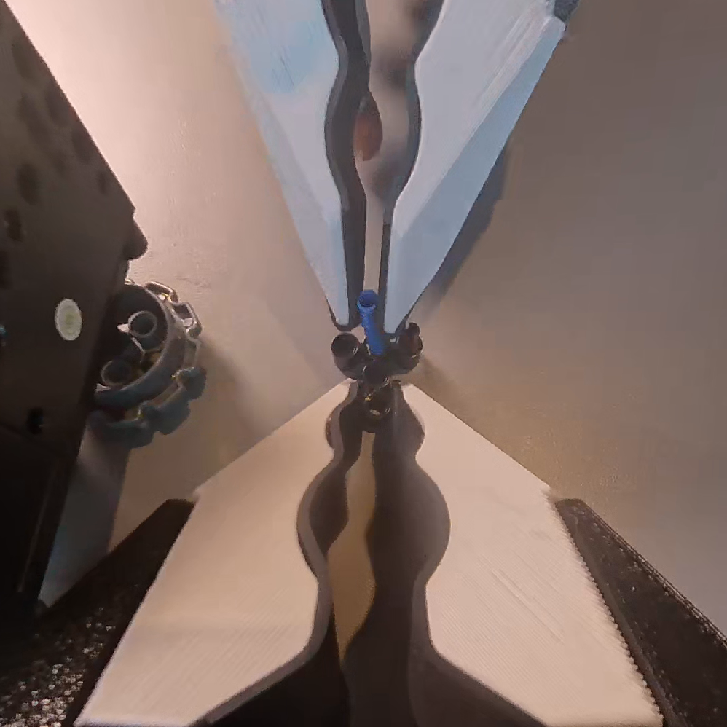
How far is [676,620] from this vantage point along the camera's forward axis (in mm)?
71

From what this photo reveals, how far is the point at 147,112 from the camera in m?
0.194

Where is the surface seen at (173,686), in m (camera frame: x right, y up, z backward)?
(-0.022, -0.037, -0.063)

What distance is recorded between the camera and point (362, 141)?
18.4cm

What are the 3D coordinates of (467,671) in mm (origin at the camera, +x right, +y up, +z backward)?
(12, -37, -64)

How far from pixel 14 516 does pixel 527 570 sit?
0.268 ft

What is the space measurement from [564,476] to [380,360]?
5.6 cm

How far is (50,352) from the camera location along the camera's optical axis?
4.12 inches

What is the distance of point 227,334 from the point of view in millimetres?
165

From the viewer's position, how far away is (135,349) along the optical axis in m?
0.149

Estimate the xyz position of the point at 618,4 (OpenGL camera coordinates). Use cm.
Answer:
(8.2, 11.3, -20.6)

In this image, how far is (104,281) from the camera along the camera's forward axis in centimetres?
12.1

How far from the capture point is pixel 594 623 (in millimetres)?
70

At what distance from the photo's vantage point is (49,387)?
0.104 m
